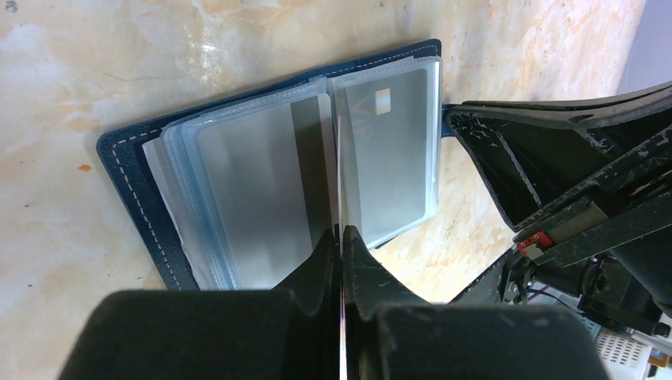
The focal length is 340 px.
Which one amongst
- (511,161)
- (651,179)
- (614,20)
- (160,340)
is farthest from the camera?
(614,20)

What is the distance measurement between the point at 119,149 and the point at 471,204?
0.26 metres

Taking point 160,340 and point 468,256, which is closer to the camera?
point 160,340

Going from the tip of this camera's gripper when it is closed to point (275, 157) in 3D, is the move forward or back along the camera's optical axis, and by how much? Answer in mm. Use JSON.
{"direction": "back", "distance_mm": 24}

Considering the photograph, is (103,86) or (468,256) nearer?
(103,86)

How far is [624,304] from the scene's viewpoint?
372mm

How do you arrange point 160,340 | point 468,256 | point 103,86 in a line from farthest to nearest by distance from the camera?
point 468,256, point 103,86, point 160,340

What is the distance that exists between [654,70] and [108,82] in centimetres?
74.7

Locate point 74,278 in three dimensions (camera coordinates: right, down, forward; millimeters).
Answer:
(-83, 27, 105)

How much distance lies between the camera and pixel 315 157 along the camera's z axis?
0.14 m

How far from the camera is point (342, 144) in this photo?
148mm

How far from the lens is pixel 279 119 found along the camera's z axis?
0.12m

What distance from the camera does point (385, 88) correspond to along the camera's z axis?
15.5 cm

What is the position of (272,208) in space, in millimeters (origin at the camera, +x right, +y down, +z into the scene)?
(-27, 7, 131)

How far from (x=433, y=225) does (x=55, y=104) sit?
0.745 ft

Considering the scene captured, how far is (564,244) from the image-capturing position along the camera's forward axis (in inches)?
6.18

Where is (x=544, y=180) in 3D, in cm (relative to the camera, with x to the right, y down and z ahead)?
(10.4, -0.5, 17.4)

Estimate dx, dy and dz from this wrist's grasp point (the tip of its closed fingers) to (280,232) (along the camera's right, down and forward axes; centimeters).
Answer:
(-2.4, -0.2, -1.1)

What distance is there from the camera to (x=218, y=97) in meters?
0.12

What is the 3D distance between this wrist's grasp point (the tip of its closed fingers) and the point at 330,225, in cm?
0.7

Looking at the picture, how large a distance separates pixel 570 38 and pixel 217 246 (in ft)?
1.25

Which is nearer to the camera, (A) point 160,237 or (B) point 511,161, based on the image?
(A) point 160,237

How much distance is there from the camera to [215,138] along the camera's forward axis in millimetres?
109

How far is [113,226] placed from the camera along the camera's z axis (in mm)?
108

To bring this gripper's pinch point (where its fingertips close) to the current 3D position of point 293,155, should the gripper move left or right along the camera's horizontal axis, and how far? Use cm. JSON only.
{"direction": "left", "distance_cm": 1.8}

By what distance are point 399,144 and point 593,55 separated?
0.38m
